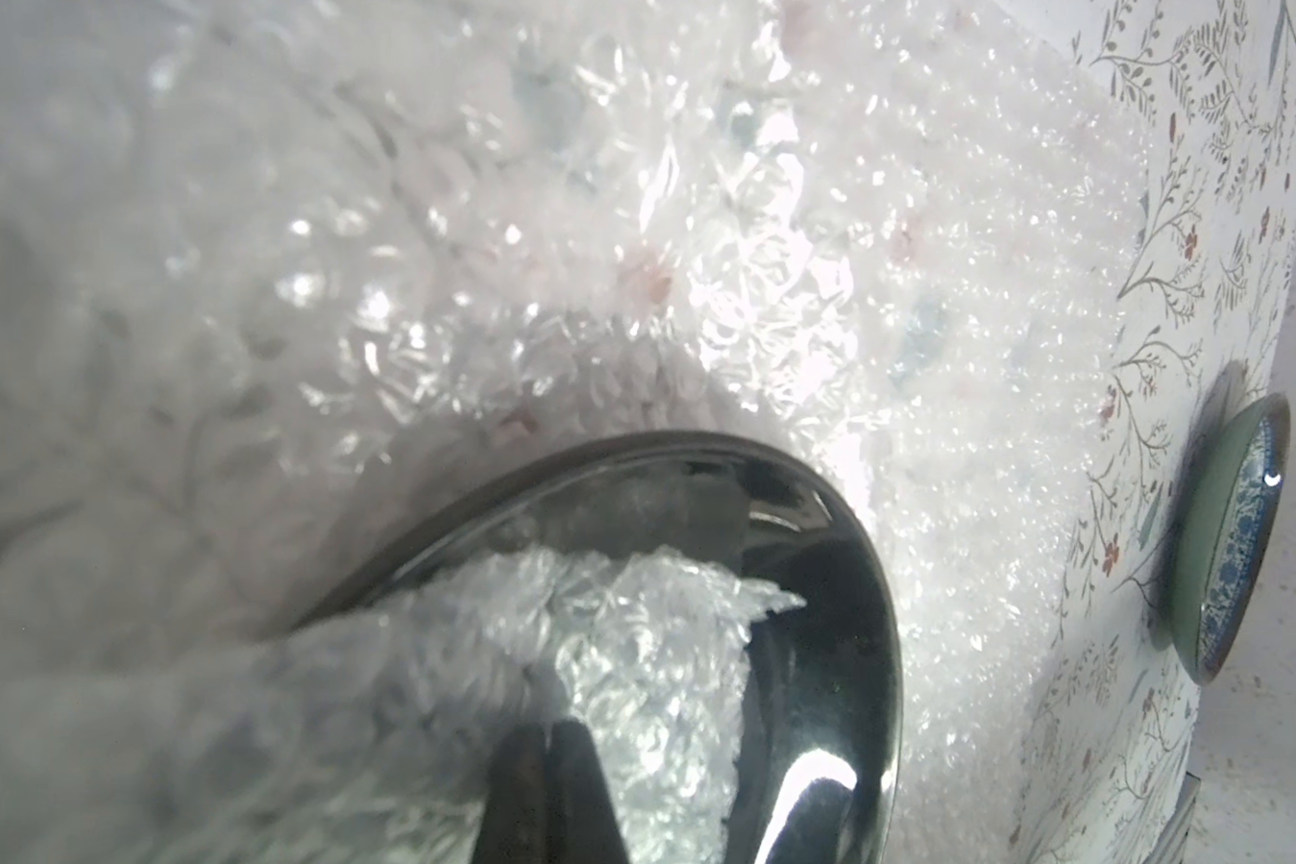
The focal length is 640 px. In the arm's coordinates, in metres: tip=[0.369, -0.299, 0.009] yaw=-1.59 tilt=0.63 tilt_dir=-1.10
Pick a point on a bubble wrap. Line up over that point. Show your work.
Bubble wrap: pixel (251, 174)
Spot straight below the gripper: (570, 747)
Gap right in the image ≈ -0.036 m
Gap up in the image ≈ 0.074 m
Image right, in the arm's axes = (cos(yaw), sin(yaw)) = (cos(-1.59), sin(-1.59)) = (-0.019, -1.000)
Image up, in the arm's axes = (-sin(yaw), cos(yaw)) = (1.000, -0.019)
Move = gap right × image right + gap up × image up = -0.036 × (-0.019, -1.000) + 0.074 × (1.000, -0.019) = (0.075, 0.035) m
Goal = tip + move = (0.369, -0.299) + (0.075, 0.035) = (0.444, -0.264) m
Distance to move = √(0.075² + 0.035²) = 0.083 m
Lined up already (within 0.02 m)? 0.083 ≥ 0.02, so no
